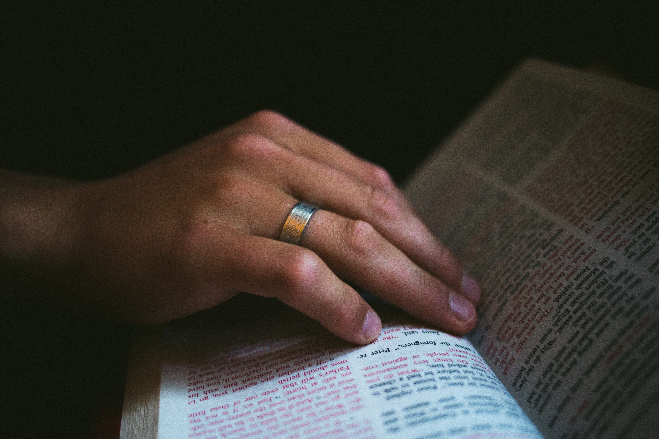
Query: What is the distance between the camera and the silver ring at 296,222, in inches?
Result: around 7.3 inches
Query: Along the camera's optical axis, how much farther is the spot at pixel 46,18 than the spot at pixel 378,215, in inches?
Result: around 2.9 inches
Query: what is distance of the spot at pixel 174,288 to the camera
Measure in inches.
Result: around 7.0 inches
